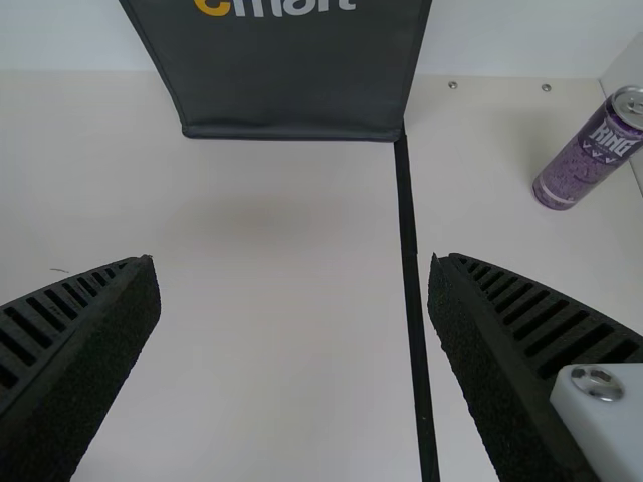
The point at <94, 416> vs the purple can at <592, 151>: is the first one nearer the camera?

yes

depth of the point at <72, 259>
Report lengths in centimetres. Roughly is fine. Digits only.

46

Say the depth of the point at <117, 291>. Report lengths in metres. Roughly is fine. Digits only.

0.09

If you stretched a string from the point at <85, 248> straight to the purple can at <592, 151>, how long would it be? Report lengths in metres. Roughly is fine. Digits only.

0.58

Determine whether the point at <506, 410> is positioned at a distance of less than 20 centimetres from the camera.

yes

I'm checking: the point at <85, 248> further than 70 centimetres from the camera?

no

